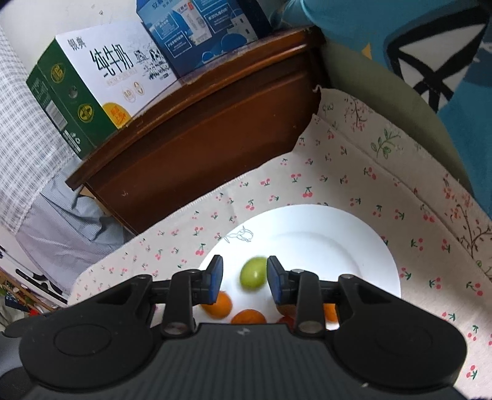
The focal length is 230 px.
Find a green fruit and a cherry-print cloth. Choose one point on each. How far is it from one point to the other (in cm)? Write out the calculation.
Green fruit: pixel (253, 271), depth ≈ 21.4 cm
Cherry-print cloth: pixel (352, 161), depth ≈ 23.1 cm
Difference in the image plane ≈ 15.8 cm
Depth difference = 23.1 - 21.4 = 1.7 cm
Straight-line distance = sqrt(difference in the image plane^2 + depth difference^2) = sqrt(15.8^2 + 1.7^2) = 15.9 cm
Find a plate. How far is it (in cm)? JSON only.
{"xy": [323, 241], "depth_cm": 21.1}
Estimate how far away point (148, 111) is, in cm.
27.5
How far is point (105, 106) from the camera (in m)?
0.27
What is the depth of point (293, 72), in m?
0.27
